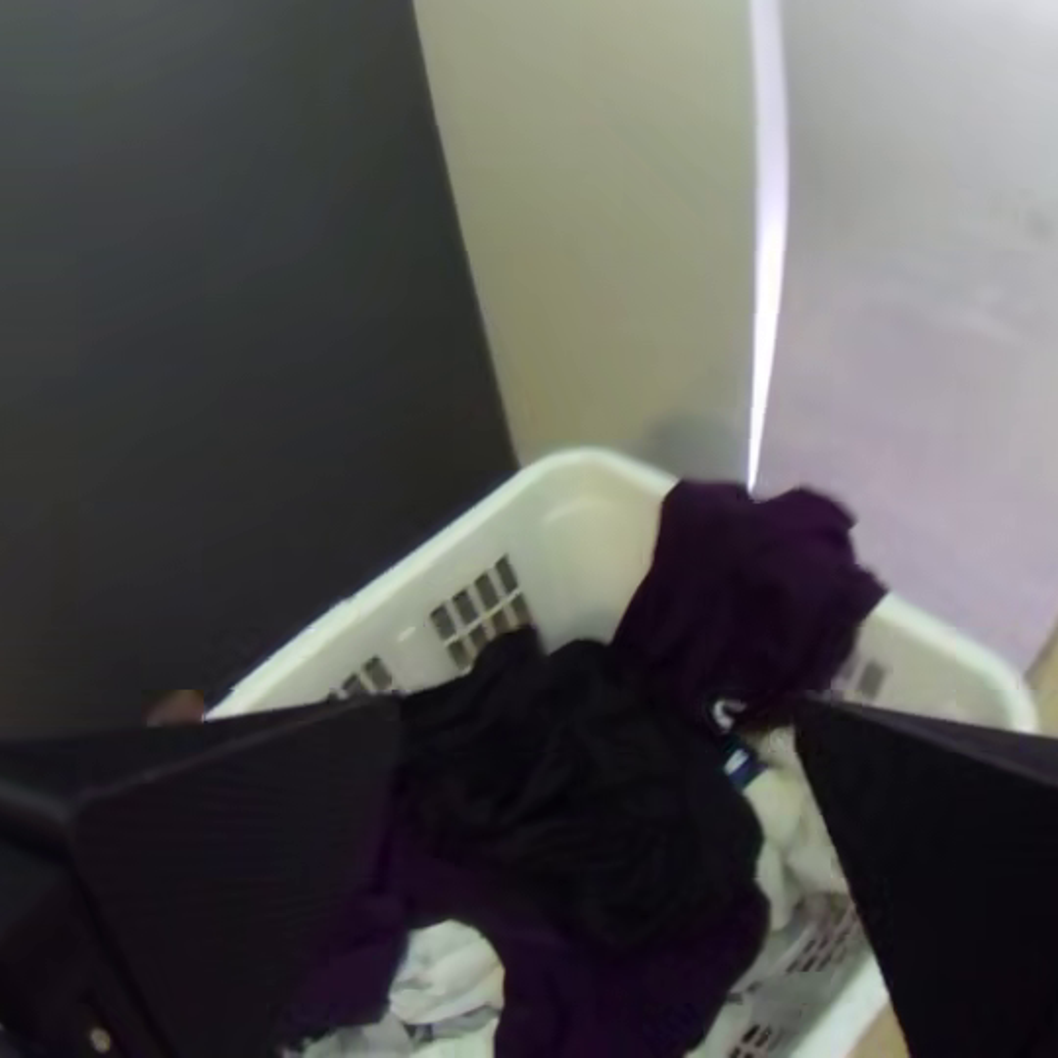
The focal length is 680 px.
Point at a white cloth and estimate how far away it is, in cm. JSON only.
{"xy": [447, 980], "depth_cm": 39.5}
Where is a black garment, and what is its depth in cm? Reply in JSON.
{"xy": [565, 786], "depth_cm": 45.6}
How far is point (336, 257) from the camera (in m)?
0.837
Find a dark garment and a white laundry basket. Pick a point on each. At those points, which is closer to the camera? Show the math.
Dark garment: pixel (741, 610), depth ≈ 43.3 cm
White laundry basket: pixel (594, 471), depth ≈ 53.1 cm
Compare the depths: 43.3 < 53.1
Answer: dark garment
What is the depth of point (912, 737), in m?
0.075
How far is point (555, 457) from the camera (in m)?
0.543
